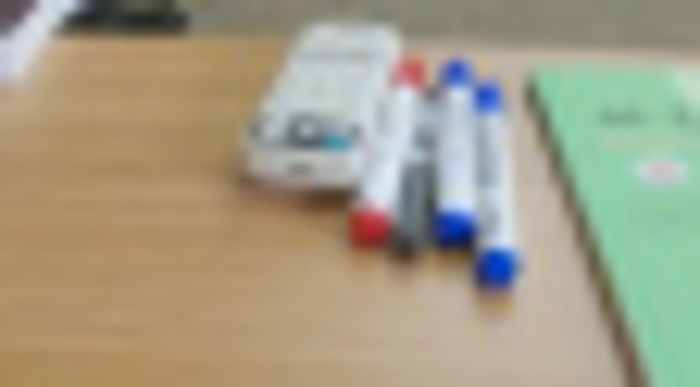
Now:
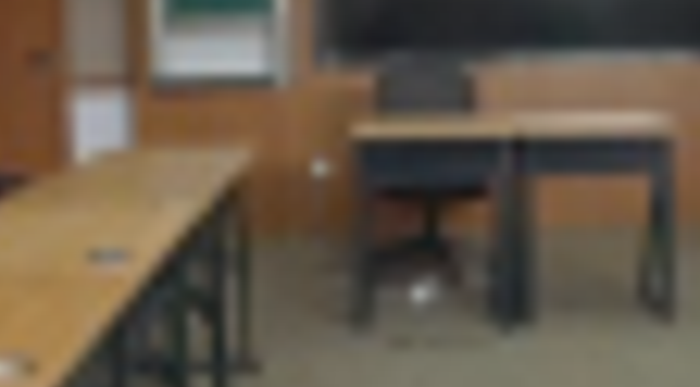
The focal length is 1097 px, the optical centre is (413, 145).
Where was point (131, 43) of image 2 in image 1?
out of view
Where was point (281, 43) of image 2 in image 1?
out of view
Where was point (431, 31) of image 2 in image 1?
out of view
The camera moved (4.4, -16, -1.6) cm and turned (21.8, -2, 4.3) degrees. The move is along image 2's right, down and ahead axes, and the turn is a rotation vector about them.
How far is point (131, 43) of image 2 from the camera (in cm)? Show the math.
In image 1: out of view, so can't triangulate
Estimated depth ≈ 577.1 cm
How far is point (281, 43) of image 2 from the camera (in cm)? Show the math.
In image 1: out of view, so can't triangulate
Estimated depth ≈ 572.8 cm
